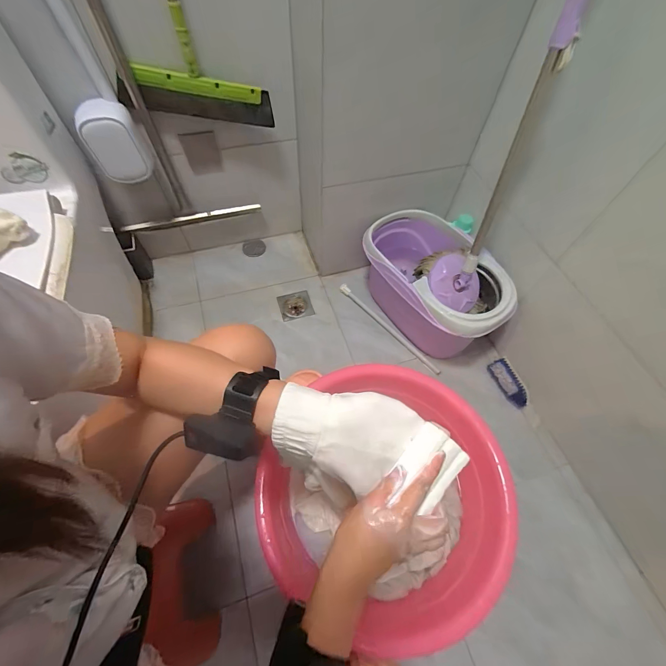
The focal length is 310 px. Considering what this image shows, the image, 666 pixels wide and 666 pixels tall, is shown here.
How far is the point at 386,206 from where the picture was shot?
952 millimetres

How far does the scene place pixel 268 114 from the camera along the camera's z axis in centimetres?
78.4

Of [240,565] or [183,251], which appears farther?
[183,251]

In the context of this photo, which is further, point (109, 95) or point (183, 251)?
point (183, 251)

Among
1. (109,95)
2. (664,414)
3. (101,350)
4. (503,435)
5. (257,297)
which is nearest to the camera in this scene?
(101,350)

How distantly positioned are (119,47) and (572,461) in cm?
131.8

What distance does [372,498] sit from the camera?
30.9 cm

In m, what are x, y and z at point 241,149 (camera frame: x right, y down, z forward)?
(-0.239, -0.483, 0.853)

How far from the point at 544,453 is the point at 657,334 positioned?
356 mm

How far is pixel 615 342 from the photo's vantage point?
0.672 m

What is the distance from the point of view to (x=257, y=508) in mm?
545

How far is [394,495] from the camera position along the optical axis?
30.8 centimetres

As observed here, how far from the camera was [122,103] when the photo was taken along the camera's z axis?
70.0 centimetres

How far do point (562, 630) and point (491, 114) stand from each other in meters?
1.142

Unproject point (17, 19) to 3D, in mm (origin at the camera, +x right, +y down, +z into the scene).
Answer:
(-565, -560, 596)

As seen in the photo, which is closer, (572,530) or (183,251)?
(572,530)

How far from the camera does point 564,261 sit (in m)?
0.671

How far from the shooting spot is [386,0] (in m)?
0.611

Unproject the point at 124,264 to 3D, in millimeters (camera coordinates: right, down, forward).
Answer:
(-590, -194, 915)

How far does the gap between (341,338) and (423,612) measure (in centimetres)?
63.7

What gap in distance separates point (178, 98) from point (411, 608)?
112.0cm

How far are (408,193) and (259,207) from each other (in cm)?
44.8

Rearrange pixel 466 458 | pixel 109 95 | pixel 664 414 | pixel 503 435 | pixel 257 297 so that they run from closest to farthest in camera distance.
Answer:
pixel 466 458, pixel 664 414, pixel 109 95, pixel 503 435, pixel 257 297
